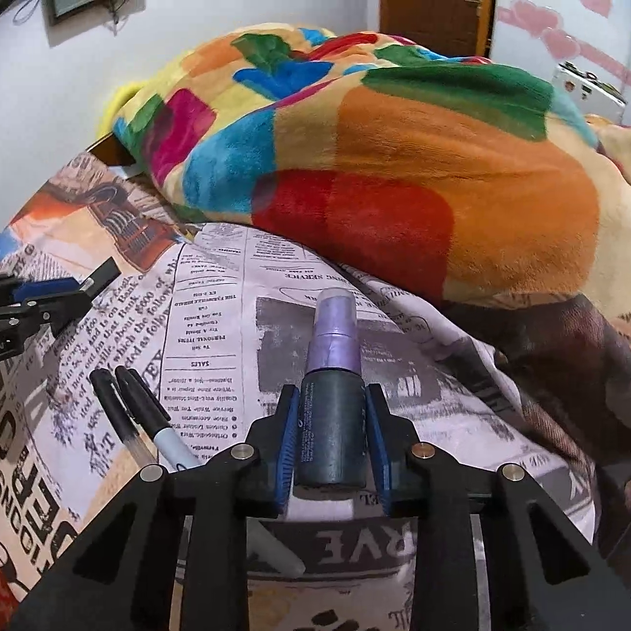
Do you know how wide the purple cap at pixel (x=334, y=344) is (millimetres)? 19 mm.
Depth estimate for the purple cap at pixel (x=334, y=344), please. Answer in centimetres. 12.1 cm.
